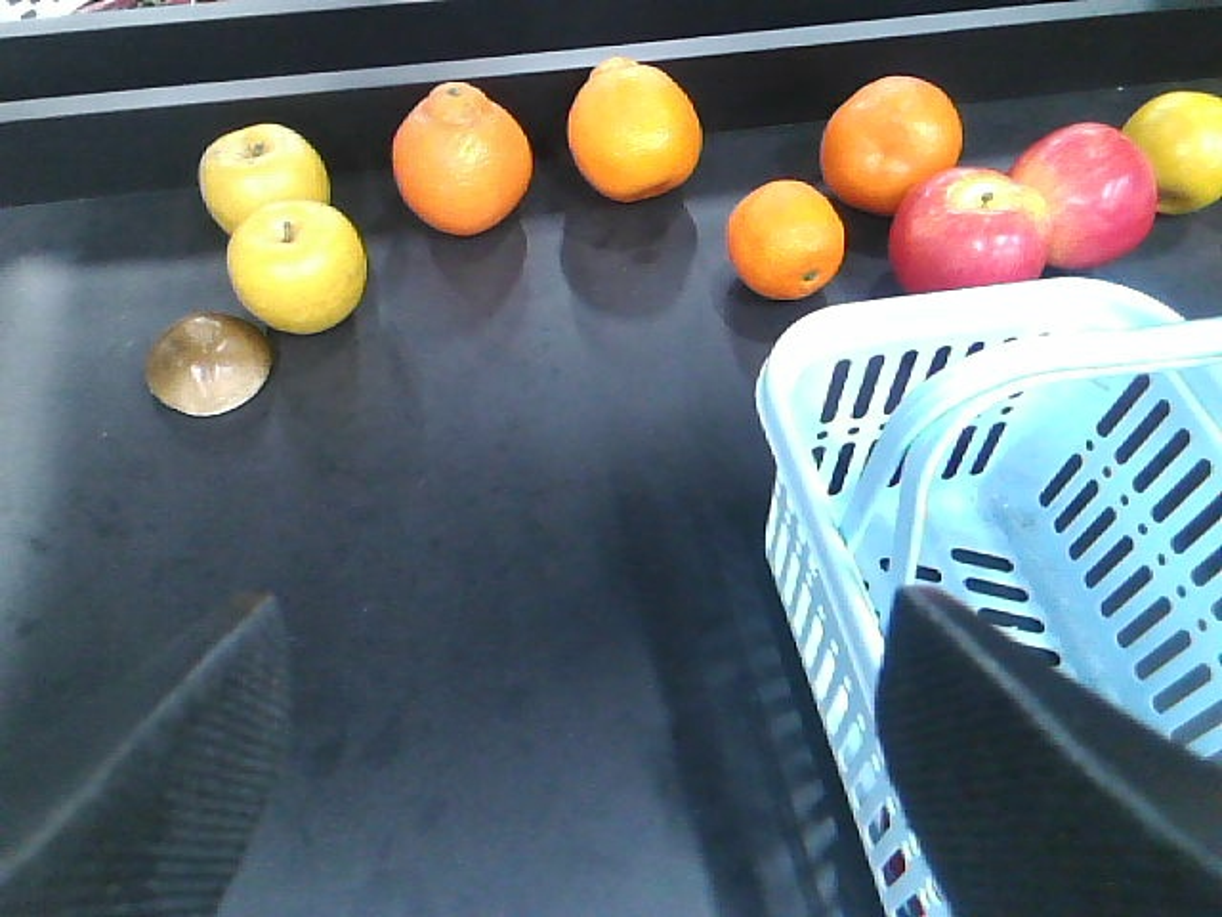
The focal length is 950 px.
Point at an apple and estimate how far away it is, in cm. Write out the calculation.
Location: (1093, 176)
Edges: (1063, 128), (1119, 256)
Size in the image = sqrt((1119 - 1063)**2 + (256 - 128)**2) = 140 px
Physical size ~ 8.9 cm
Depth = focal length * physical size / size in the image = 950 * 8.9 / 140 = 60.4 cm
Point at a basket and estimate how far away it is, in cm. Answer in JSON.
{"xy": [1007, 444], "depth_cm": 50.9}
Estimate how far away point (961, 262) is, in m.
0.57
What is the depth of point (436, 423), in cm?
56.7
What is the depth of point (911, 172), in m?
0.64
